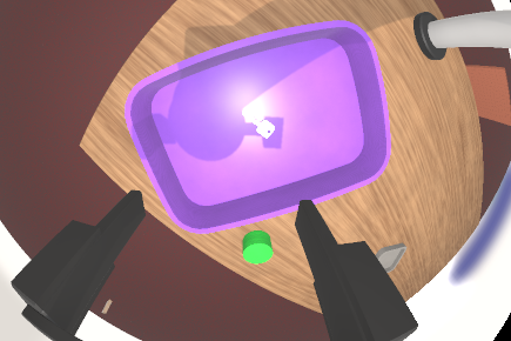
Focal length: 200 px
<question>would 210 mm of forward travel leave the gripper short of the key
[a] No
[b] Yes</question>
<answer>a</answer>
<question>would 80 mm of forward travel leave the gripper short of the bin seen at (x=281, y=89)
[a] Yes
[b] No</question>
<answer>a</answer>
<question>would 230 mm of forward travel leave the gripper short of the cylinder
[a] Yes
[b] No</question>
<answer>b</answer>
<question>would 70 mm of forward travel leave the gripper short of point (x=232, y=138)
[a] No
[b] Yes</question>
<answer>b</answer>
